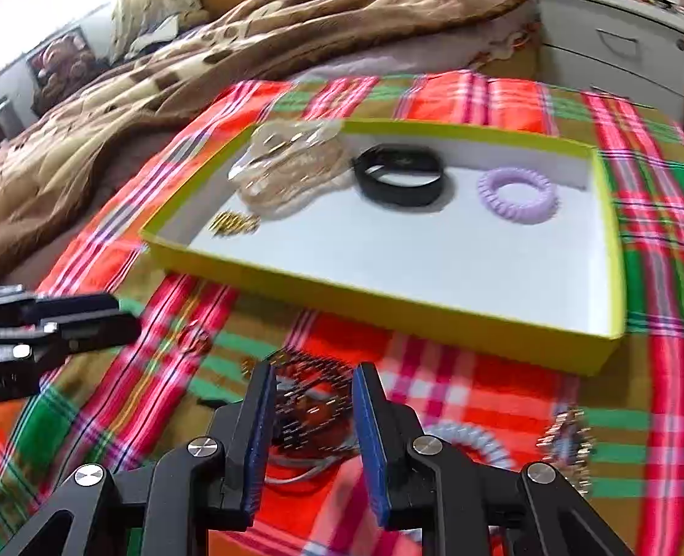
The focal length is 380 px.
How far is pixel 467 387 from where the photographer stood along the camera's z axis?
15.8 centimetres

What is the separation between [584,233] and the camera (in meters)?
0.196

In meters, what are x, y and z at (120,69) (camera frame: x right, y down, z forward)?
(-0.883, -0.859, 1.175)

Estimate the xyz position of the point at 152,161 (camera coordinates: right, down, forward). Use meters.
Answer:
(-0.219, -0.138, 0.388)

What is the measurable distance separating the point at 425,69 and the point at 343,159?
0.450 m

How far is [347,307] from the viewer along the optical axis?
18.0cm

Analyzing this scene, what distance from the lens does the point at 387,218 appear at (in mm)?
233

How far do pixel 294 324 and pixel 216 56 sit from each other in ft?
2.749

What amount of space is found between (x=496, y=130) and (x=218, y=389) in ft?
0.771

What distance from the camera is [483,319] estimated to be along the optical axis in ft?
0.467

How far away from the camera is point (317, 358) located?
17.9 centimetres

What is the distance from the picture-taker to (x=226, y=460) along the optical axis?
0.074 metres

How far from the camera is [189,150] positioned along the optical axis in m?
0.372

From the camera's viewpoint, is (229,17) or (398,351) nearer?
(398,351)

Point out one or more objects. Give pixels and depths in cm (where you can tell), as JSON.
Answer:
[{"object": "yellow-green box", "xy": [435, 322], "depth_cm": 15.8}, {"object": "dark bead necklace", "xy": [309, 414]}, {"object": "black band", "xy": [395, 173]}, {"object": "pale blue coil tie", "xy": [466, 442]}, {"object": "purple coil tie", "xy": [516, 195]}, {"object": "small beaded trinket", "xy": [568, 446], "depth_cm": 12.8}]

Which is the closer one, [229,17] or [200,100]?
[200,100]

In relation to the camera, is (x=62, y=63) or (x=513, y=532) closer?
(x=513, y=532)

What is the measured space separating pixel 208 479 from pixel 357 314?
0.120m
